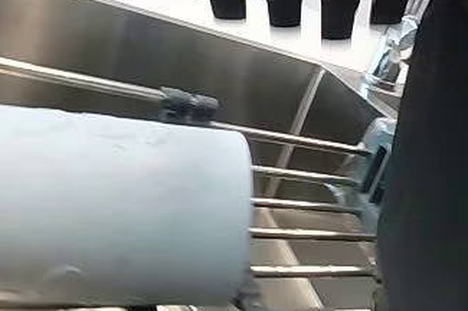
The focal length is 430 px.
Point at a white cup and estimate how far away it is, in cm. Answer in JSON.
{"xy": [87, 203], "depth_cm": 14.9}
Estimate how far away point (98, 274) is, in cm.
14.7
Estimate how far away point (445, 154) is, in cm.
5.7
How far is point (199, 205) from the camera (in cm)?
16.1
